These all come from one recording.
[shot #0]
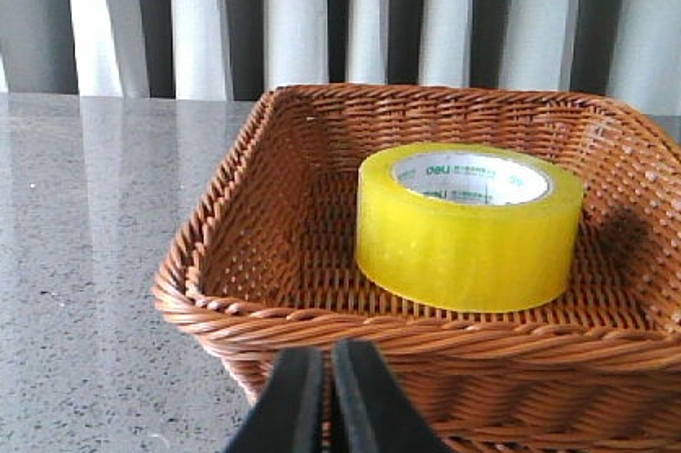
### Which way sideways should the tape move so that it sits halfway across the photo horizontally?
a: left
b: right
a

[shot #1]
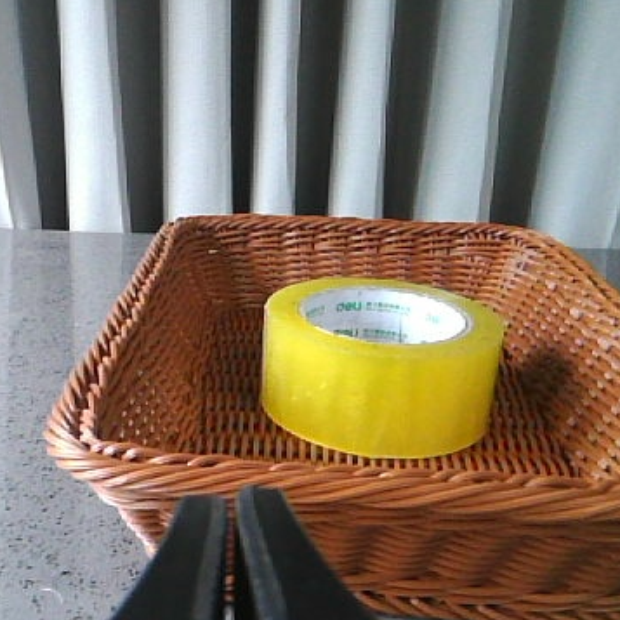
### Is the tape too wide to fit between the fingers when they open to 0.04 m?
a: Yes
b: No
a

